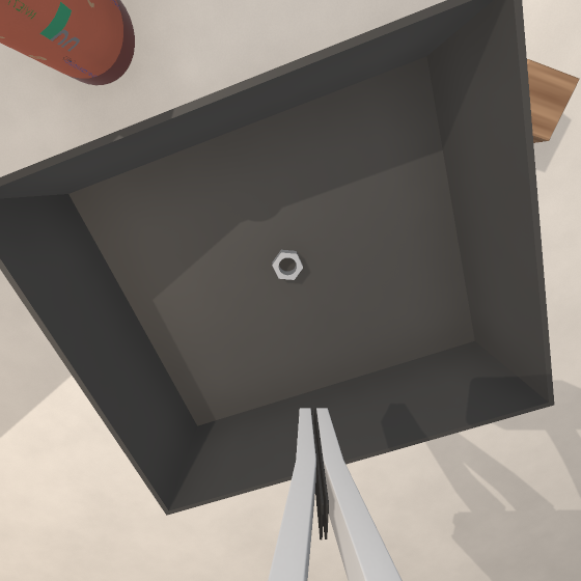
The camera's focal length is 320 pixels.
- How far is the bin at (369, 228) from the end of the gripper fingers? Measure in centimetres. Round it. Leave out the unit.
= 15
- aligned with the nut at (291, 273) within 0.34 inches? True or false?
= False.
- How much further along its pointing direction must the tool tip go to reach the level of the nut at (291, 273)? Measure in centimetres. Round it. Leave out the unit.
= 13
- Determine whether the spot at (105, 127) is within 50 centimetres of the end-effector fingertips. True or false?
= True.
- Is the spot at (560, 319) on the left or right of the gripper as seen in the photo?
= right
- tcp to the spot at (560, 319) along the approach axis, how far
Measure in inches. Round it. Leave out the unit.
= 6
